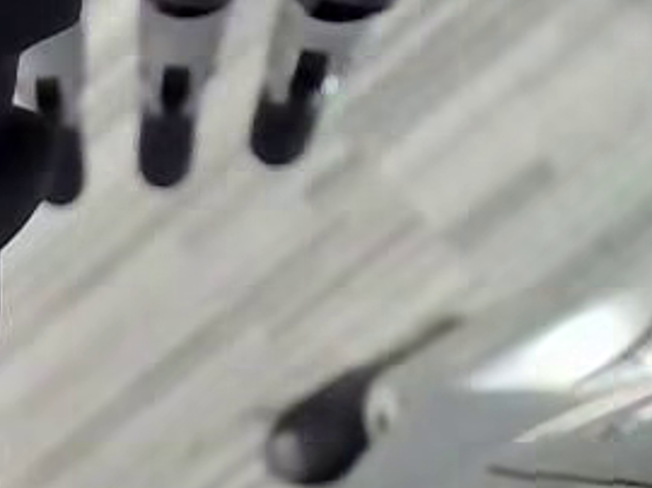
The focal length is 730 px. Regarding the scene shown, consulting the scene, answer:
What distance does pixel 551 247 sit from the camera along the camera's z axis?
0.568 meters

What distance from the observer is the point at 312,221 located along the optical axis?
22.84 inches

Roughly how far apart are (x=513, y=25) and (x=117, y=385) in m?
0.405

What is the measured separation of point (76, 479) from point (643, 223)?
1.495 ft

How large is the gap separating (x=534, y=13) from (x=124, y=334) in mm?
390

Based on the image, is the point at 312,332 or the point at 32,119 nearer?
the point at 32,119

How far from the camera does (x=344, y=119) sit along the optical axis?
0.592 meters

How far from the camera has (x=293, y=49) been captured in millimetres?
146

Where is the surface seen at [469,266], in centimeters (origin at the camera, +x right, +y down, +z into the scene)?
(9.7, 1.7, 56.8)

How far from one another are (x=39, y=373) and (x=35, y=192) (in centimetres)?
56.6

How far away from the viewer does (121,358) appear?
576mm

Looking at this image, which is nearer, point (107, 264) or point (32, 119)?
point (32, 119)

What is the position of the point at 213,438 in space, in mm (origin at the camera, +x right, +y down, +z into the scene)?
(-86, 153, 566)

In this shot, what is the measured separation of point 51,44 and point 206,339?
473 mm

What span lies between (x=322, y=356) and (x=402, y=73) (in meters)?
0.223

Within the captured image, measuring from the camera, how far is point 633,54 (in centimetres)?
59.2

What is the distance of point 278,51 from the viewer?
15.1 centimetres

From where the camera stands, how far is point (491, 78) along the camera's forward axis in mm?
592

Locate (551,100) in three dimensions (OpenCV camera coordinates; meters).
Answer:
(0.153, -0.101, 0.588)

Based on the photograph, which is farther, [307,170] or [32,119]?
[307,170]

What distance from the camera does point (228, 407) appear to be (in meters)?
0.568
